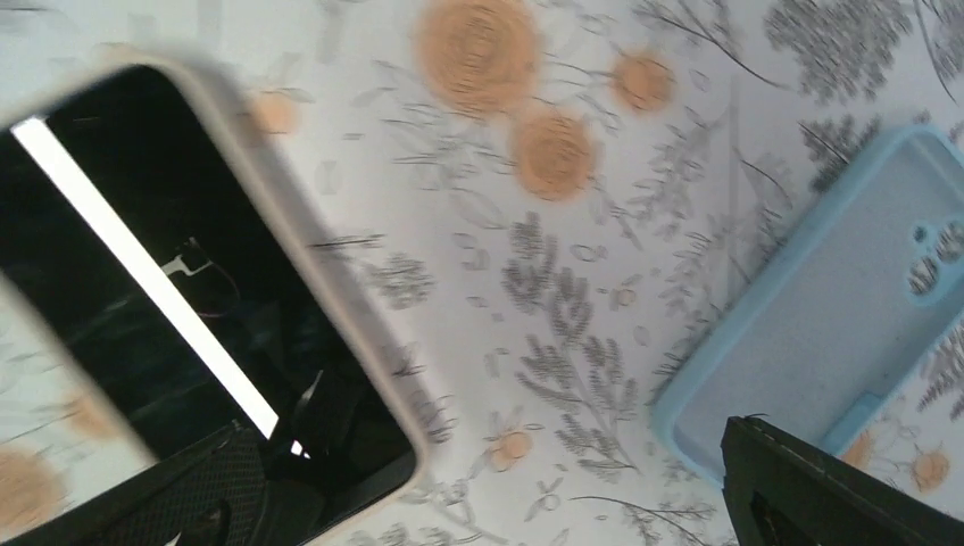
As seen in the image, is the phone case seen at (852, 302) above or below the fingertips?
above

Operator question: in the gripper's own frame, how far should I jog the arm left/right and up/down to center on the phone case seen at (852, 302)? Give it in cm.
14.2 cm right, 2.0 cm down

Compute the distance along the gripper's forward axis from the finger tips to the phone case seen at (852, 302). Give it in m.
0.103 m

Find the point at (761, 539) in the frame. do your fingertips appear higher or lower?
higher

